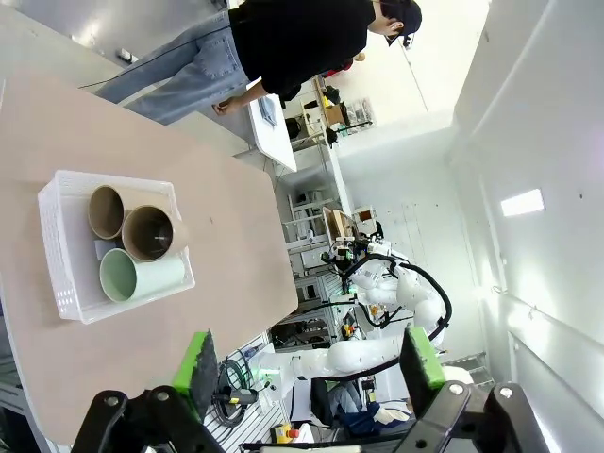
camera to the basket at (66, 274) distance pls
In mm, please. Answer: About 380mm
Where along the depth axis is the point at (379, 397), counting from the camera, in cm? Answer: About 310.8cm
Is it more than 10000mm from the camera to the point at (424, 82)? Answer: No
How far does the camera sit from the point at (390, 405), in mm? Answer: About 3004mm
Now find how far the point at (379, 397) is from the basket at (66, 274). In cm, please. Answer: About 335.7cm
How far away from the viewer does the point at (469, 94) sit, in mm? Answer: About 3276mm
